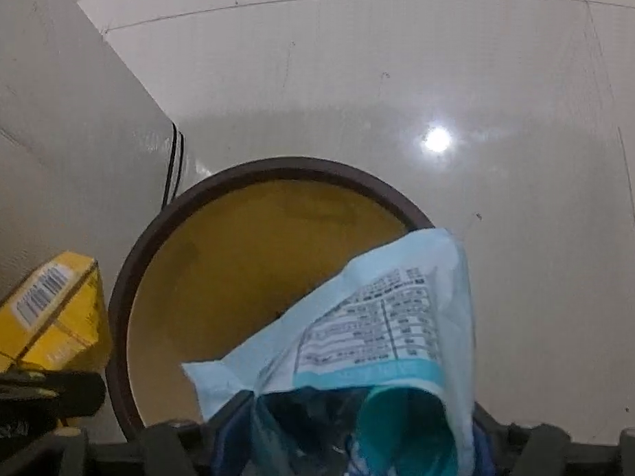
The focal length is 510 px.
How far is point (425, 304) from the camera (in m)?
0.12
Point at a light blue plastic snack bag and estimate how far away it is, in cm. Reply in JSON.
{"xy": [359, 380], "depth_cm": 10.6}
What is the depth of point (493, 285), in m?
0.58
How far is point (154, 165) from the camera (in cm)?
58.3
